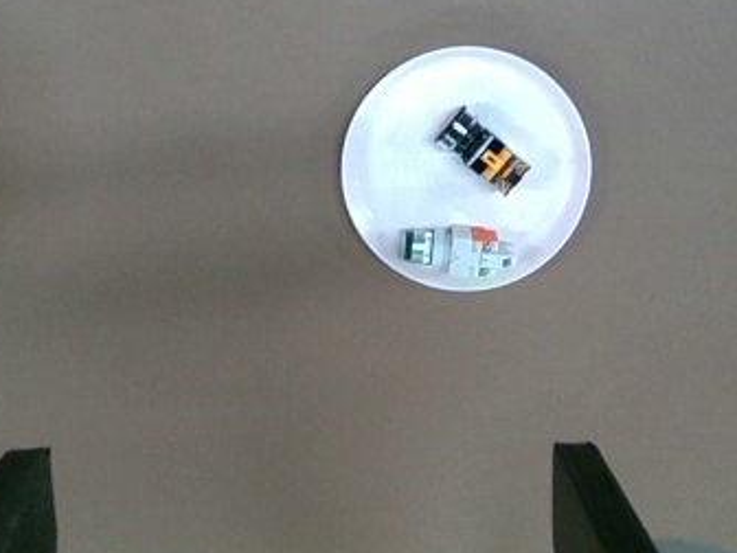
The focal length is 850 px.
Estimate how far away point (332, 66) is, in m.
0.65
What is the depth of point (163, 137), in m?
0.66
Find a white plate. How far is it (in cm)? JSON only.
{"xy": [398, 117], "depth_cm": 64.5}
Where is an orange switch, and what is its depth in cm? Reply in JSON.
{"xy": [485, 150], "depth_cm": 61.4}
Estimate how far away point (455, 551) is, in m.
0.71
